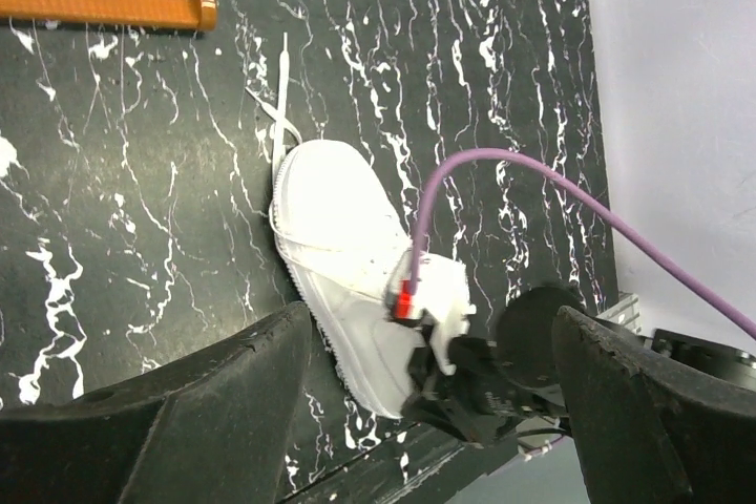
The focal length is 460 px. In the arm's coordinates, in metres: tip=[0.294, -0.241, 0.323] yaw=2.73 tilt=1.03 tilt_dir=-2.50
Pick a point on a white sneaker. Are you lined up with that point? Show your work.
White sneaker: at (341, 238)
Where the gripper would land, going straight down: (207, 266)
Error right in the picture ≈ 0.101 m
Error up in the picture ≈ 0.024 m
Picture right, in the arm's axes = (cos(yaw), sin(yaw)) = (cos(2.73), sin(2.73)) = (-0.916, 0.400)
Picture up, in the arm's axes = (-sin(yaw), cos(yaw)) = (-0.400, -0.916)
Move = error right × picture right + error up × picture up = 0.101 × (-0.916, 0.400) + 0.024 × (-0.400, -0.916) = (-0.102, 0.018) m
Target = tip + move = (0.294, -0.241) + (-0.102, 0.018) = (0.192, -0.223) m
Distance to move = √((-0.102)² + 0.018²) = 0.104 m
Lined up (within 0.02 m)? 0.104 ≥ 0.02, so no
